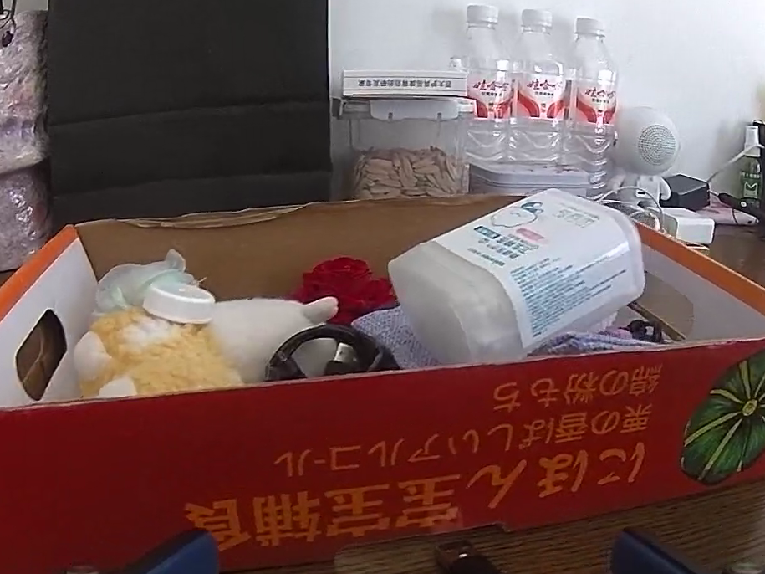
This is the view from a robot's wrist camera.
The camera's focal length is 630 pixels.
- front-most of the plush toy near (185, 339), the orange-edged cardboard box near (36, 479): The orange-edged cardboard box
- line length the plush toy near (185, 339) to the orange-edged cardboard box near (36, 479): 89 mm
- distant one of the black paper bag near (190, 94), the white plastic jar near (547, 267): The black paper bag
